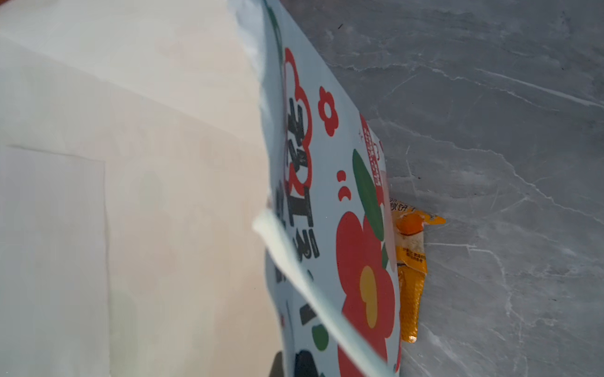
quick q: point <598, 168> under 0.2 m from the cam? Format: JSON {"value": false}
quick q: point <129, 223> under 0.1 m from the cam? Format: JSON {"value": false}
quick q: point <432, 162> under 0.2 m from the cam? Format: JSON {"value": false}
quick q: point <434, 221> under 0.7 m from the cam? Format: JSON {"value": true}
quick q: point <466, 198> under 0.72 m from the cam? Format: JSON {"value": true}
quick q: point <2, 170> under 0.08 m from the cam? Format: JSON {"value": false}
